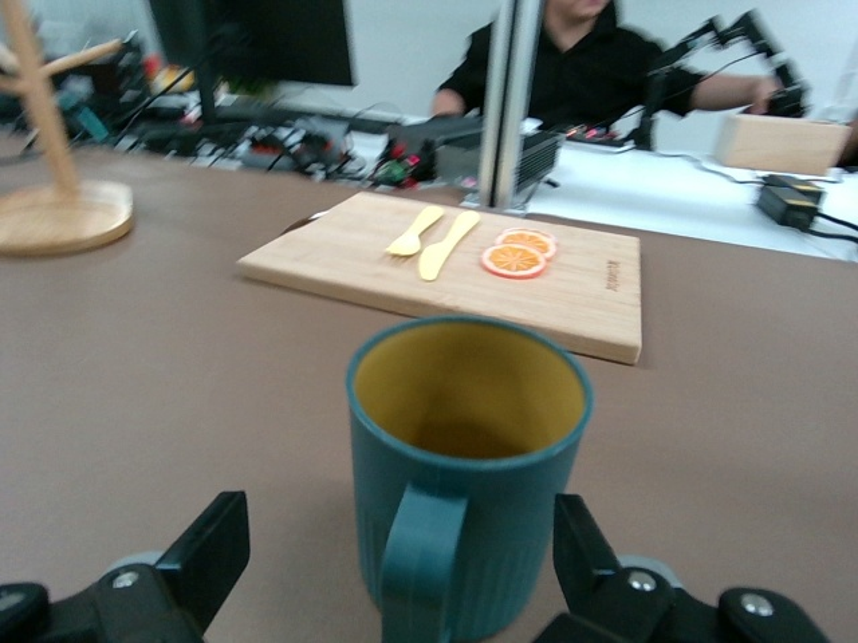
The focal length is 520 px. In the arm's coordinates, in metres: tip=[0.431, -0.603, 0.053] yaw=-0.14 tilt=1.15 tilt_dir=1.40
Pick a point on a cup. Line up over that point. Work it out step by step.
Cup: at (469, 469)
Spot straight below the gripper: (400, 523)
Error right in the picture ≈ 0.019 m
Error up in the picture ≈ -0.007 m, after correcting for the viewing angle (in raw pixels, the point is above the landing spot)
Picture right, in the arm's axes = (cos(yaw), sin(yaw)) = (cos(-0.14), sin(-0.14)) = (0.990, -0.140)
Picture up, in the arm's axes = (-sin(yaw), cos(yaw)) = (0.140, 0.990)
Move = error right · picture right + error up · picture up = 0.019 · (0.990, -0.140) + (-0.007) · (0.140, 0.990) = (0.018, -0.010) m
Goal = tip + move = (0.431, -0.603) + (0.018, -0.010) = (0.449, -0.613) m
Distance to move = √(0.018² + (-0.010)²) = 0.021 m
Already lined up (within 0.02 m)? 0.021 ≥ 0.02, so no
